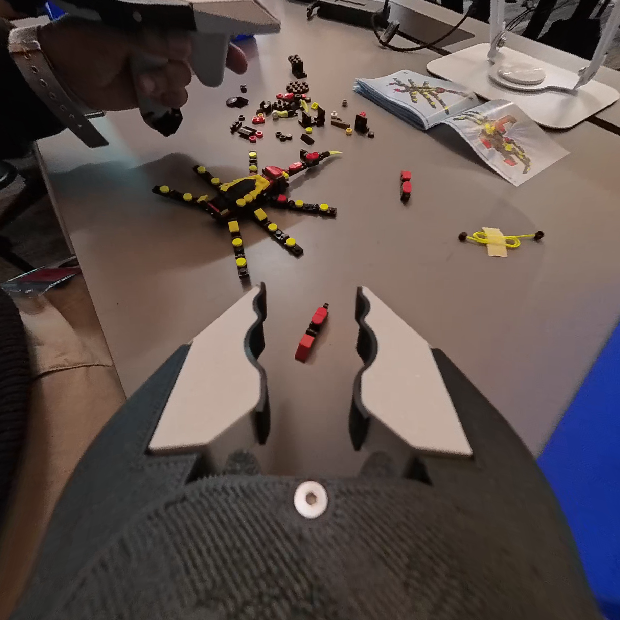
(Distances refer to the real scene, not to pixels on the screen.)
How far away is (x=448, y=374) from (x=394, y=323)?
2.7cm

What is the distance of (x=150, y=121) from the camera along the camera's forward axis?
0.275 metres

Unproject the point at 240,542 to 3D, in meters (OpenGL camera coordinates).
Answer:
(-0.011, -0.038, -0.045)

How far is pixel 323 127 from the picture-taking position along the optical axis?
338 millimetres

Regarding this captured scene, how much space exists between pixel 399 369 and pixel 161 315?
0.189 m

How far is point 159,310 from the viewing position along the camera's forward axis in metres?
0.211

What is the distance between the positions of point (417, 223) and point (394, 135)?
0.487 feet

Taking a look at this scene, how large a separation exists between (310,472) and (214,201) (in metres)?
0.222

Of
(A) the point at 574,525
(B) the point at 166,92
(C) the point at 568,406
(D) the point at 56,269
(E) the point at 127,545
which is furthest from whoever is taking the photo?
(D) the point at 56,269

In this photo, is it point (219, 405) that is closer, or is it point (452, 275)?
point (219, 405)

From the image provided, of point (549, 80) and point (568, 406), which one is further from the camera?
point (549, 80)

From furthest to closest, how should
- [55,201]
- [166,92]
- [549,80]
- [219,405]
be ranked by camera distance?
[549,80] > [55,201] > [166,92] > [219,405]

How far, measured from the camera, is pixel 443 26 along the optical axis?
0.503 meters

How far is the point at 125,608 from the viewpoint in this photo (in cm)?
3.8

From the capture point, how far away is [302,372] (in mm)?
186

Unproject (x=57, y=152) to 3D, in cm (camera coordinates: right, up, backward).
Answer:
(-28.5, 17.8, -31.2)

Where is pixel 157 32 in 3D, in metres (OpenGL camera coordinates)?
(-0.114, 0.208, -0.206)

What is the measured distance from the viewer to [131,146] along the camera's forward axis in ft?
1.047

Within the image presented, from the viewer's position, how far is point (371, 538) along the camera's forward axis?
0.045 metres

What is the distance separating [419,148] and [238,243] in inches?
9.62

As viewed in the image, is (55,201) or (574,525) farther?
(55,201)

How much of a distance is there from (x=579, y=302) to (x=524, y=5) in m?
3.344

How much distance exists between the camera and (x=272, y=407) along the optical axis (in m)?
0.175
